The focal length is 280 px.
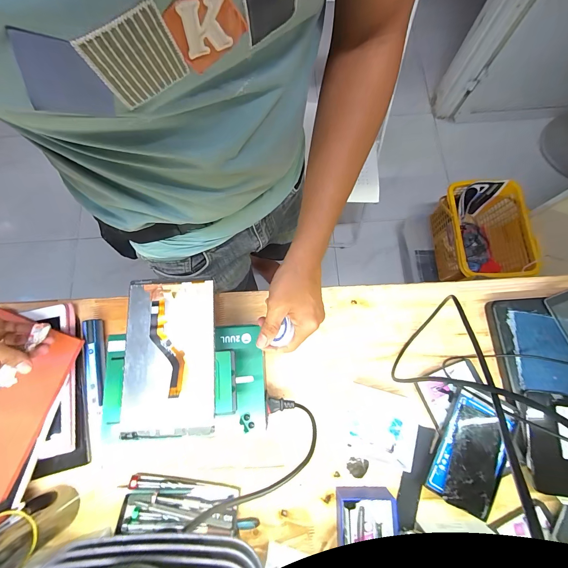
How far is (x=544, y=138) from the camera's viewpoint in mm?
1326

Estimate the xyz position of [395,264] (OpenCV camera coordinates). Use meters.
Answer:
(0.490, -0.084, 1.241)

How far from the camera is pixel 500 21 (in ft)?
3.267

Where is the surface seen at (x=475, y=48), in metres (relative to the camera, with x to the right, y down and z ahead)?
(0.758, -0.932, 1.116)

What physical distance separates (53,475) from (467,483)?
62.5 cm

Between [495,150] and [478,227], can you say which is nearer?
[478,227]

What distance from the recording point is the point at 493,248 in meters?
1.008

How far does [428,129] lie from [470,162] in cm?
25.7

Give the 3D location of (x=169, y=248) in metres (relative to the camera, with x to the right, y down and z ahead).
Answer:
(-0.164, -0.051, 0.403)

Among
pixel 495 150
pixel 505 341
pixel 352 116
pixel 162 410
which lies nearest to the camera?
pixel 352 116

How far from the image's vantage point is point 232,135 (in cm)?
25.1

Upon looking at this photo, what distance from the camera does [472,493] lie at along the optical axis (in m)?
0.404

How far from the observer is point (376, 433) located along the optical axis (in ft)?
1.504

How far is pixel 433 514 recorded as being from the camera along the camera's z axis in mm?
416

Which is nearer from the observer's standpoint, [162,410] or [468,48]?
[162,410]

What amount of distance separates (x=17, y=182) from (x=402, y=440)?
1553mm

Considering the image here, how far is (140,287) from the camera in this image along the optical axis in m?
0.389

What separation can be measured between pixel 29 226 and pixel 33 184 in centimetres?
18.8

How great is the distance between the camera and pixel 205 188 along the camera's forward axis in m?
0.305

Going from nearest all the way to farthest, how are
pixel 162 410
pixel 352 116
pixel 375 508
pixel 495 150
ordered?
1. pixel 352 116
2. pixel 162 410
3. pixel 375 508
4. pixel 495 150

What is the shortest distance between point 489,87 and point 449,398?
1.773m

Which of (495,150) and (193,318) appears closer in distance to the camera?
(193,318)

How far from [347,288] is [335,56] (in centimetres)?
34.2
